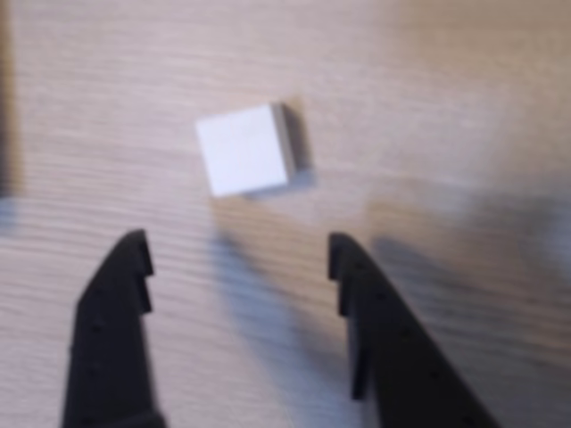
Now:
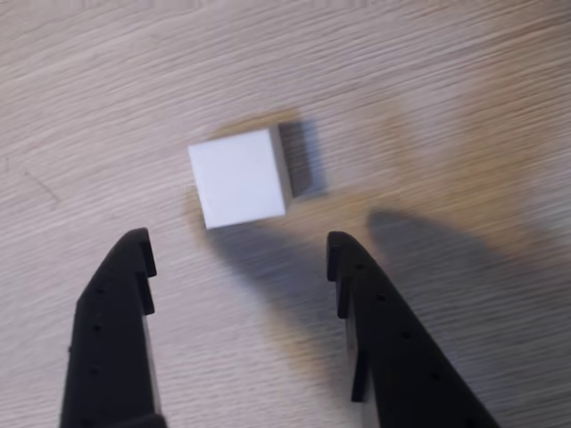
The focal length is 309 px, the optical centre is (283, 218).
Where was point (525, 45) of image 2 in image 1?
out of view
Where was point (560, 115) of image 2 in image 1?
out of view
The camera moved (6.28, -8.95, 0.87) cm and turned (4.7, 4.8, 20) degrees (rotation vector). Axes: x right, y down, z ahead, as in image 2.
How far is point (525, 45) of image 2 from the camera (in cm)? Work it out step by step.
Same point in image 1: out of view, so can't triangulate
Depth ≈ 11.4 cm
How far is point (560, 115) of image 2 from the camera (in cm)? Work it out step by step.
Same point in image 1: out of view, so can't triangulate
Depth ≈ 11.6 cm
